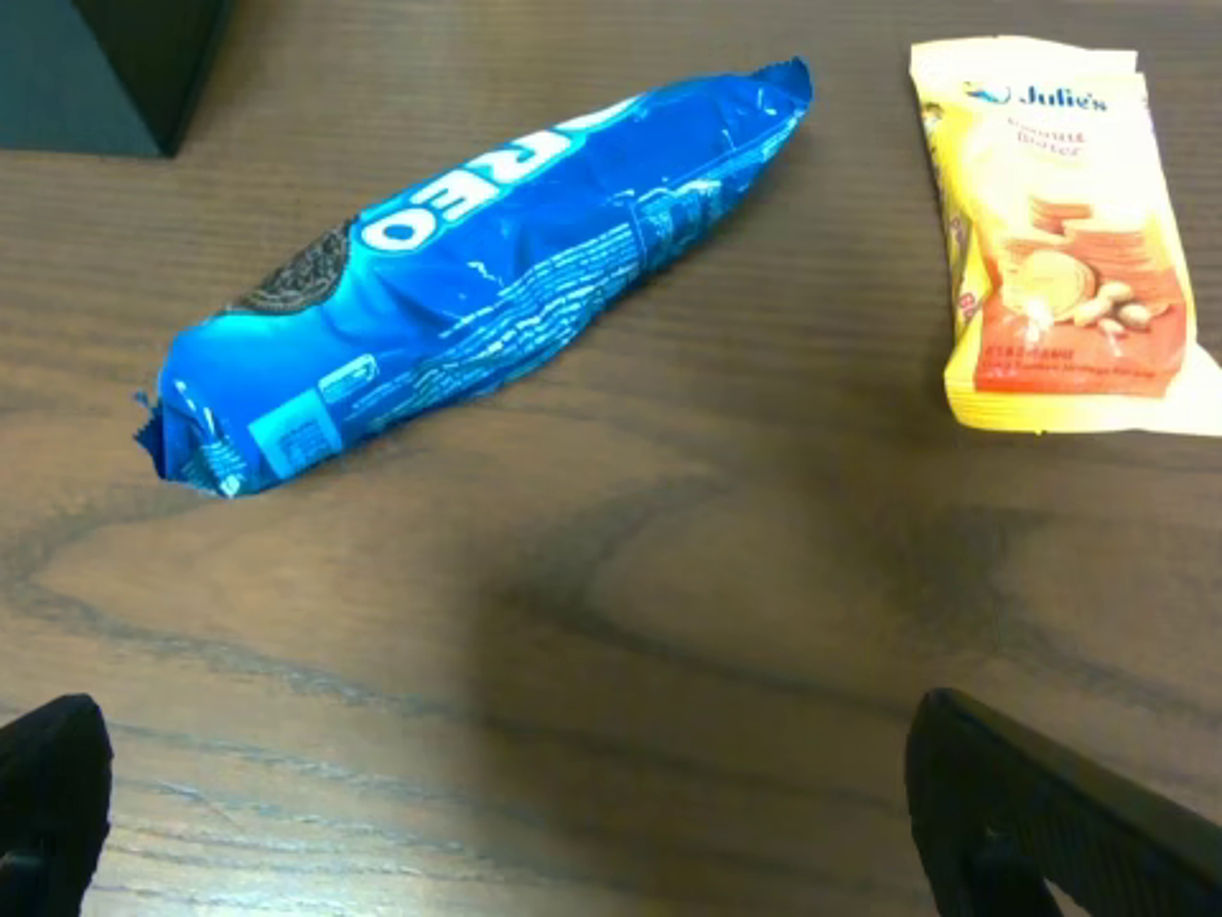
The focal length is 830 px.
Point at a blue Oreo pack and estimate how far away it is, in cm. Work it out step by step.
Location: (434, 301)
Edge pixels: (143, 443), (804, 113)
Size in the image = sqrt((804 - 143)^2 + (443 - 113)^2) = 739 px
Real size ≈ 17.4 cm
Depth = focal length * real size / size in the image = 830 * 17.4 / 739 = 19.5 cm
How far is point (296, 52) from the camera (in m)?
0.273
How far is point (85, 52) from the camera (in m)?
0.211
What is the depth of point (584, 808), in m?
0.181
